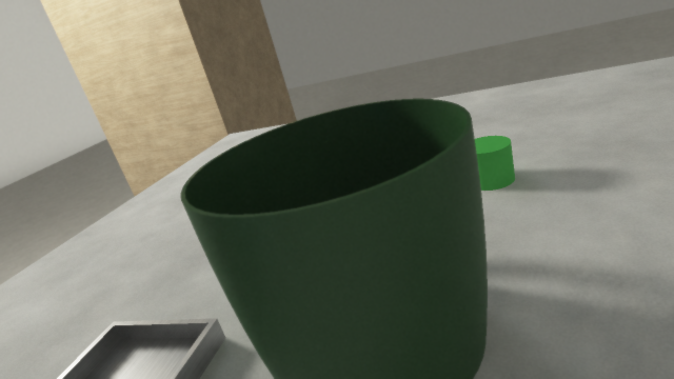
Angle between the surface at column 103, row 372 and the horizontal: 0 deg
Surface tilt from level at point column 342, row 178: 88 deg
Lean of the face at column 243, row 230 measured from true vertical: 0 deg
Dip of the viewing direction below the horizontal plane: 22 deg
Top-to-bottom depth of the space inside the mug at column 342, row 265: 7.3 cm
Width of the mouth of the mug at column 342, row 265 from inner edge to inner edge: 8.6 cm
